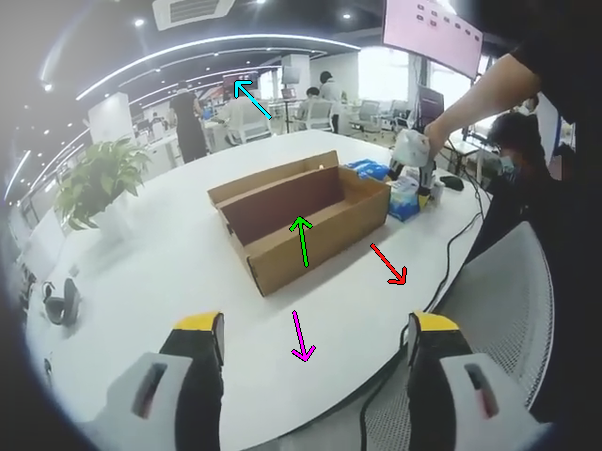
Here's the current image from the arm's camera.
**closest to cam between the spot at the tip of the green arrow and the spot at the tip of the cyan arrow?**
The spot at the tip of the green arrow.

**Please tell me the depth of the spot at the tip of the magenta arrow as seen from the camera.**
I'd say 213 millimetres.

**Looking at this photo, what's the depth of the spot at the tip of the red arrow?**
Looks like 297 millimetres.

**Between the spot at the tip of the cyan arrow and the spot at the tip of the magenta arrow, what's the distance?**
Close to 3698 millimetres.

